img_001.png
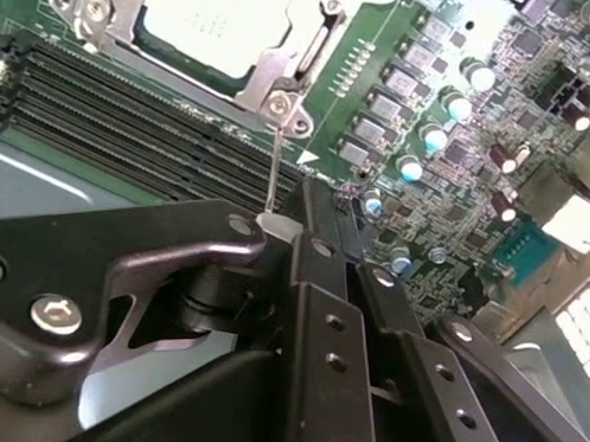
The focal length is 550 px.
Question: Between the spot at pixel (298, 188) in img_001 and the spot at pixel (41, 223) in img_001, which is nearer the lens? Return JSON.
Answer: {"value": "spot at pixel (41, 223) in img_001"}

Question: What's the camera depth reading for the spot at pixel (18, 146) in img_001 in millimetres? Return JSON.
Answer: {"value_mm": 213}

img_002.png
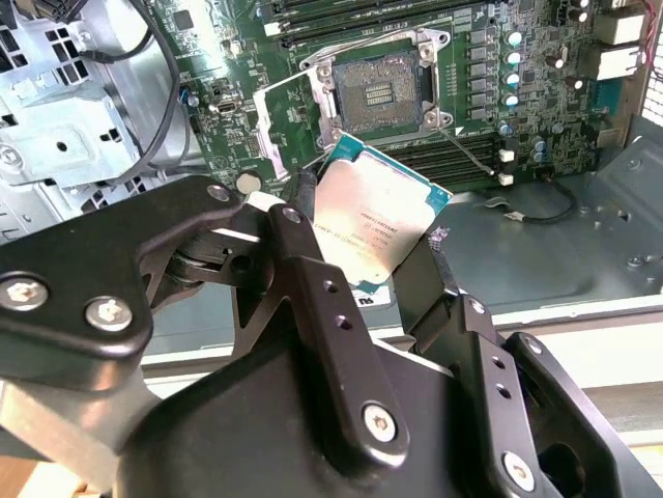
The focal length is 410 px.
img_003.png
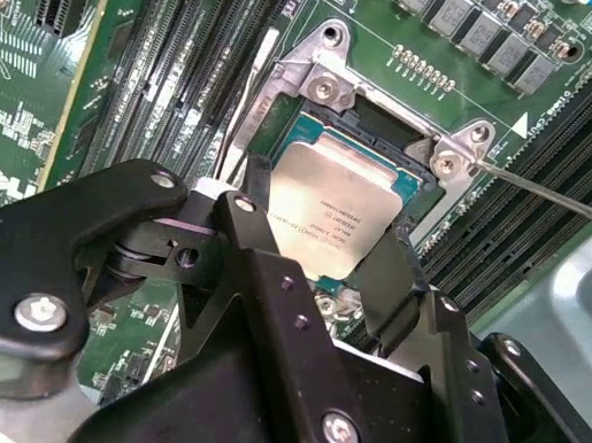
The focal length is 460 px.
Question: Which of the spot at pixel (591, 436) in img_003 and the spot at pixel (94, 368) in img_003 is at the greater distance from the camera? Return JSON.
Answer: {"value": "spot at pixel (94, 368) in img_003"}

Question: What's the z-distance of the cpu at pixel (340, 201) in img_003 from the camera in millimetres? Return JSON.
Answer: {"value_mm": 146}

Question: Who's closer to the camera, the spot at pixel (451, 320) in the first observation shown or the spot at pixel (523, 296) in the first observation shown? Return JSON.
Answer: {"value": "spot at pixel (451, 320) in the first observation shown"}

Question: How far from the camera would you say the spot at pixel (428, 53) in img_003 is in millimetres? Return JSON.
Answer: {"value_mm": 133}

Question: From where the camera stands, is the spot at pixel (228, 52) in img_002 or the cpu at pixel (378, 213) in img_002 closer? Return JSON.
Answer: {"value": "cpu at pixel (378, 213) in img_002"}

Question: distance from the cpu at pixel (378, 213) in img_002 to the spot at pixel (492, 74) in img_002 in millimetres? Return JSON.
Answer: {"value_mm": 201}

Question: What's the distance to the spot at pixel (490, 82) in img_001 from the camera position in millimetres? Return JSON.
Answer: {"value_mm": 196}

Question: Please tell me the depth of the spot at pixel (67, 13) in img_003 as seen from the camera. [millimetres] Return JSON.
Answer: {"value_mm": 118}

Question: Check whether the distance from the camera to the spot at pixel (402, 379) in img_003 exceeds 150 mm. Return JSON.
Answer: {"value": false}

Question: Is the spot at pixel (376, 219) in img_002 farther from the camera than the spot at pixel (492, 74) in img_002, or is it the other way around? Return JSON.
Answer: {"value": "spot at pixel (492, 74) in img_002"}

